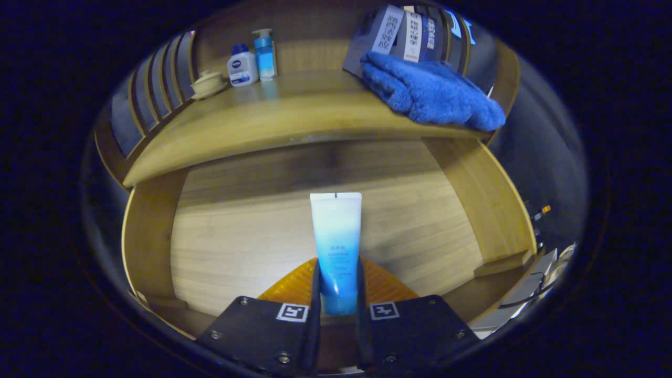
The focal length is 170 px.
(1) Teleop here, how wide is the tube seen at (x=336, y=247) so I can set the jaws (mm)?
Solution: 31
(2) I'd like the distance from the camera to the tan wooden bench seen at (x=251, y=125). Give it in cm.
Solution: 13.4
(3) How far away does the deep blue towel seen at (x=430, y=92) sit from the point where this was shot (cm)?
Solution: 11.2
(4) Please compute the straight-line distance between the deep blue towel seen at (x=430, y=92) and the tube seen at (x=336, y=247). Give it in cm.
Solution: 17.3
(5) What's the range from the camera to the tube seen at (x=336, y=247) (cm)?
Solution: 11.9
